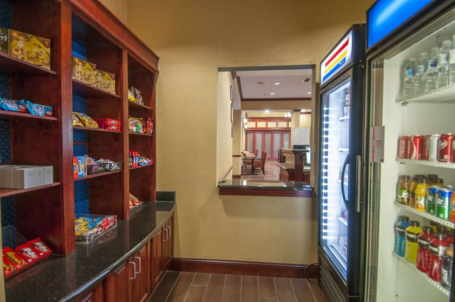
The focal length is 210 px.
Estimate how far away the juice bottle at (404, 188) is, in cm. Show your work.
Endpoints: (405, 175), (402, 204)
Real size ≈ 20.3 cm
Apparent size = √((405 − 402)² + (204 − 175)²) = 29 px
Distance = focal length × real size ÷ apparent size = 210 × 20.3 ÷ 29 = 147.0 cm
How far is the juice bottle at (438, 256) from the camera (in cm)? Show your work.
Endpoints: (442, 232), (431, 278)
Real size ≈ 28.1 cm
Apparent size = √((442 − 431)² + (278 − 232)²) = 47 px
Distance = focal length × real size ÷ apparent size = 210 × 28.1 ÷ 47 = 125.6 cm
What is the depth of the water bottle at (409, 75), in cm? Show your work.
Endpoints: (410, 58), (407, 97)
Real size ≈ 26.3 cm
Apparent size = √((410 − 407)² + (97 − 58)²) = 39 px
Distance = focal length × real size ÷ apparent size = 210 × 26.3 ÷ 39 = 141.6 cm
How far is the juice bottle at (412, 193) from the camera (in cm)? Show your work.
Endpoints: (415, 175), (410, 206)
Real size ≈ 21.0 cm
Apparent size = √((415 − 410)² + (206 − 175)²) = 31 px
Distance = focal length × real size ÷ apparent size = 210 × 21.0 ÷ 31 = 142.3 cm
